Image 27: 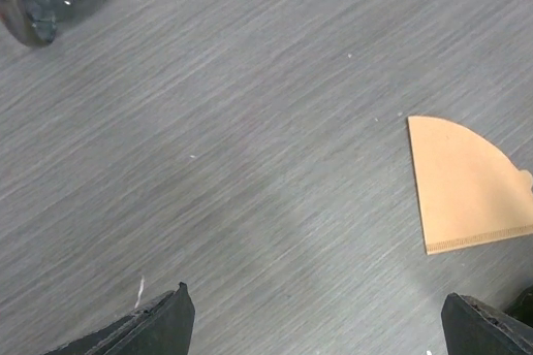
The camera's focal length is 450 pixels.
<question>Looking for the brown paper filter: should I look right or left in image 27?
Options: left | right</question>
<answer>right</answer>
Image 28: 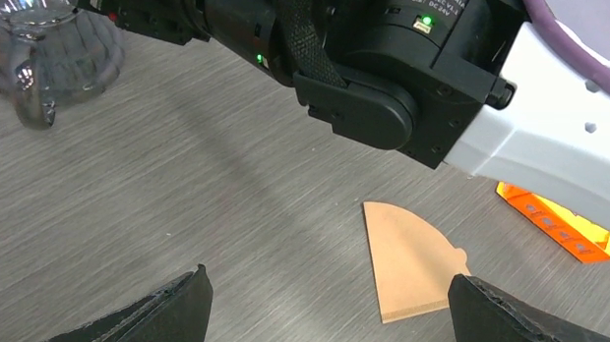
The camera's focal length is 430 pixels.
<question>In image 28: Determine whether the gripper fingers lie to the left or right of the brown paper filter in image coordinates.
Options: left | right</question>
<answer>left</answer>
